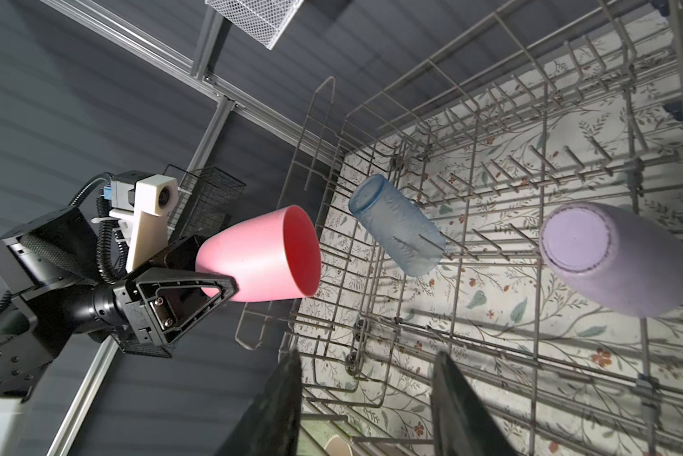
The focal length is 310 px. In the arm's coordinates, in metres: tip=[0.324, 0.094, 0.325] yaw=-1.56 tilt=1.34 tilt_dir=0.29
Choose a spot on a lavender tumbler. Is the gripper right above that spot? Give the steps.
Lavender tumbler: at (607, 251)
Going straight down, the gripper lands at: (680, 454)
Gap right in the picture ≈ 0.046 m, after correcting for the viewing angle (in raw pixels, the point is left of the landing spot)
Gap up in the picture ≈ 0.083 m
Picture right, in the arm's axes = (cos(yaw), sin(yaw)) = (cos(-1.56), sin(-1.56)) = (0.011, -1.000)
Picture up, in the arm's axes = (-sin(yaw), cos(yaw)) = (1.000, 0.011)
Move = gap right · picture right + gap up · picture up = 0.046 · (0.011, -1.000) + 0.083 · (1.000, 0.011) = (0.084, -0.045) m
Target = tip + move = (0.324, 0.094) + (0.084, -0.045) = (0.408, 0.049) m
Length of the move = √(0.084² + (-0.045)²) = 0.095 m
Lined up (within 0.02 m)? 0.095 ≥ 0.02, so no
